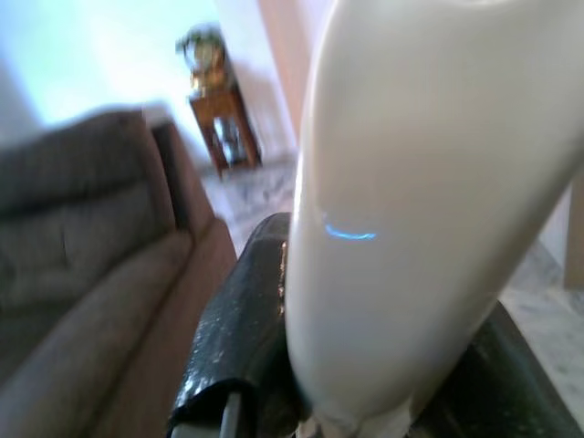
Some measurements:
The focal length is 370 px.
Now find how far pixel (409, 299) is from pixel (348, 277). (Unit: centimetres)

1 centimetre.

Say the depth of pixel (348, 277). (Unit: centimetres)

7 centimetres.

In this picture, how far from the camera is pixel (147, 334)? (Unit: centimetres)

86 centimetres.

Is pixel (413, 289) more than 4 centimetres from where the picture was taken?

Yes.

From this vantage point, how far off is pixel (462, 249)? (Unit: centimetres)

6 centimetres.

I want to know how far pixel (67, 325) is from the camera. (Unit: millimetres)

858 millimetres.

